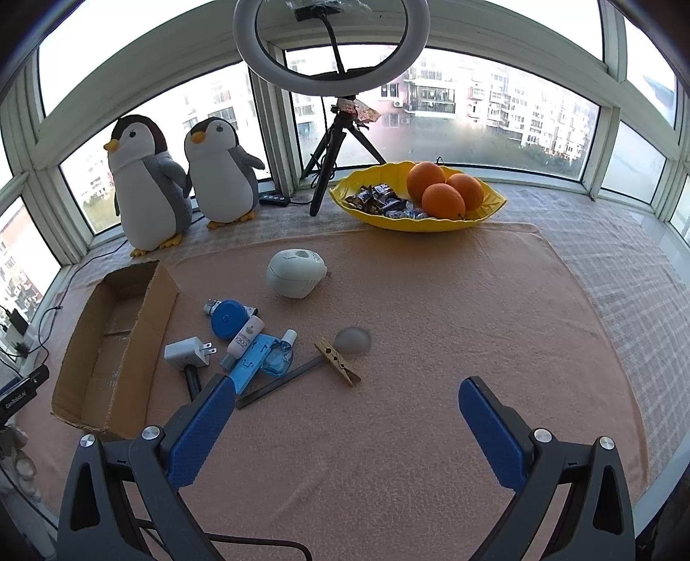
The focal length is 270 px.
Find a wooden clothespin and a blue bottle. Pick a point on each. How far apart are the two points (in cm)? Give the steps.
Wooden clothespin: at (324, 347), depth: about 26.8 cm
Blue bottle: at (279, 359), depth: about 26.4 cm
Offset in the image plane: about 4.9 cm
Depth offset = 26.8 - 26.4 = 0.4 cm
Distance = sqrt(offset in the image plane^2 + depth offset^2) = sqrt(4.9^2 + 0.4^2) = 4.9 cm
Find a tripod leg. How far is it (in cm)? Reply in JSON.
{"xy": [336, 135], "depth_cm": 38.3}
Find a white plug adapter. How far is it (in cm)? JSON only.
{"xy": [190, 351], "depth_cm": 25.3}
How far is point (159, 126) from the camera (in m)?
0.372
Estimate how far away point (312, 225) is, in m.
0.442
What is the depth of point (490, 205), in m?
0.394
